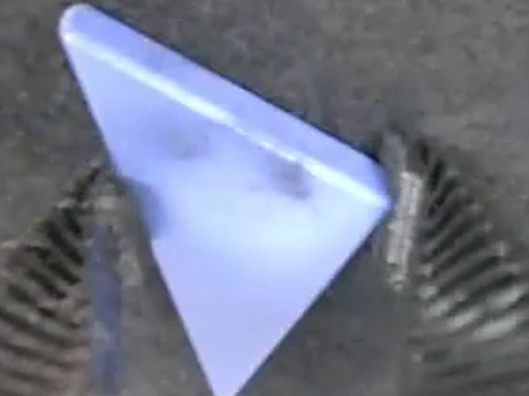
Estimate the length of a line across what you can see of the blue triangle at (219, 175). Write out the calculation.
True size: about 2.9 cm
Endpoints: (141, 209), (319, 132)
Size in pixels = sqrt((319 - 141)^2 + (209 - 132)^2) = 194 px
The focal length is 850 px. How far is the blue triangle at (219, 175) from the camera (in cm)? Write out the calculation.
Distance = focal length * true size / size in pixels = 850 * 2.9 / 194 = 12.7 cm
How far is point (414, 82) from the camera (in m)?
0.123
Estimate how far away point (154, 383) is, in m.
0.159
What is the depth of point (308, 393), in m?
0.156
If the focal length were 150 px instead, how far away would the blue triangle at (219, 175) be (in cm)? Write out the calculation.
Distance = focal length * true size / size in pixels = 150 * 2.9 / 194 = 2.2 cm
